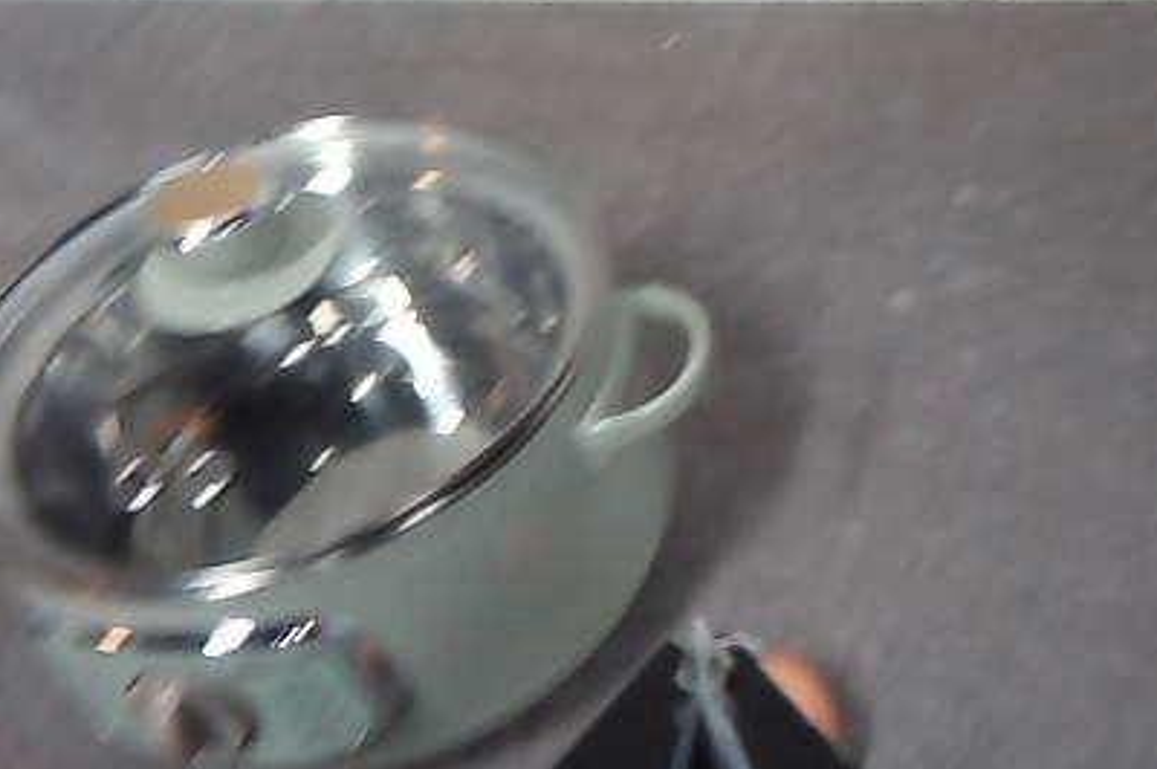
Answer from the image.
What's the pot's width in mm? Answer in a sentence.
The pot is roughly 224 mm across.
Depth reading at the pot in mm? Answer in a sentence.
The distance between the lens and the pot is 555 mm.
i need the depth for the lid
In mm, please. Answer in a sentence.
Measured from the camera, the lid is 533 mm away.
